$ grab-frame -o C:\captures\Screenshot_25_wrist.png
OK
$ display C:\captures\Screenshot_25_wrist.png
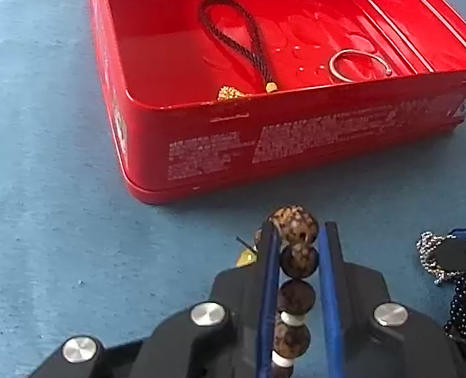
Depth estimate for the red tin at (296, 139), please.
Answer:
Approximately 20.7 cm
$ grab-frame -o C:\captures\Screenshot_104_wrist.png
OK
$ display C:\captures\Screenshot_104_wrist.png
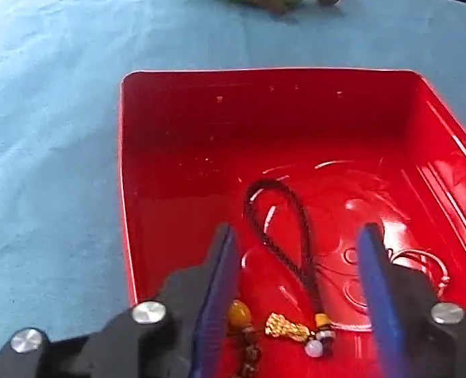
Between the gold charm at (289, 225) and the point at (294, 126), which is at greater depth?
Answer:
The point at (294, 126)
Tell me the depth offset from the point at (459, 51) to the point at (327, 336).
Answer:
Approximately -27.4 cm
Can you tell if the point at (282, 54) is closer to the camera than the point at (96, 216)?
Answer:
No
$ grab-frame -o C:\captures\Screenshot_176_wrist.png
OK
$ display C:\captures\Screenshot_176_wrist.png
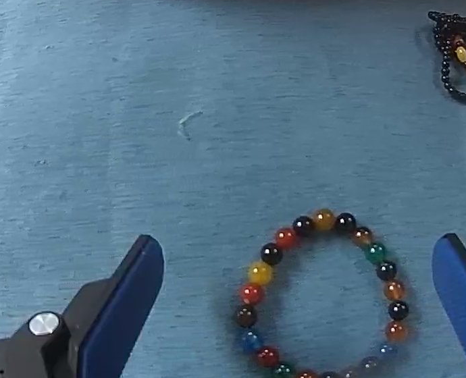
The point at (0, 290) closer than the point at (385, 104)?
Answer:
Yes
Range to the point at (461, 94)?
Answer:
Approximately 17.5 cm
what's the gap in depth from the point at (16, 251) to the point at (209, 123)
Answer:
Approximately 2.3 cm
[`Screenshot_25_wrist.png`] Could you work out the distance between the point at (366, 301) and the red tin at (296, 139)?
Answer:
Approximately 13.0 cm
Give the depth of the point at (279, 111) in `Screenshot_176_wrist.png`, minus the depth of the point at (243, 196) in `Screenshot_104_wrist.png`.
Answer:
-14.2 cm
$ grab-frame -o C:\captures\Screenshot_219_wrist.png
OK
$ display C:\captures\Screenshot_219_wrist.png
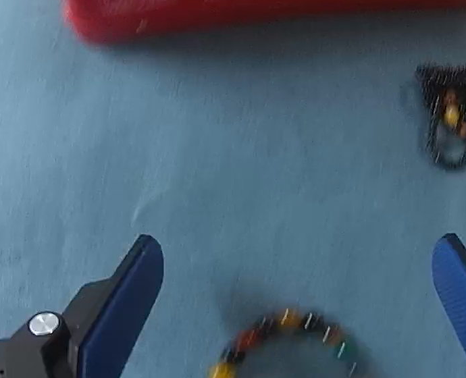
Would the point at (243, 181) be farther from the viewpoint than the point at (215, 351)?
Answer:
Yes
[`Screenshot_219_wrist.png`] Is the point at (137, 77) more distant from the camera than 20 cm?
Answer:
No
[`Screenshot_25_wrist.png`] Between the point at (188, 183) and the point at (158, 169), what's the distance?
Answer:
Approximately 2.2 cm
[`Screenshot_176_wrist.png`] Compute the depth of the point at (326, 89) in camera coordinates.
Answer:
Approximately 17.1 cm
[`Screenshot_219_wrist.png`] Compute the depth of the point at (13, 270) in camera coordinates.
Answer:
Approximately 14.0 cm
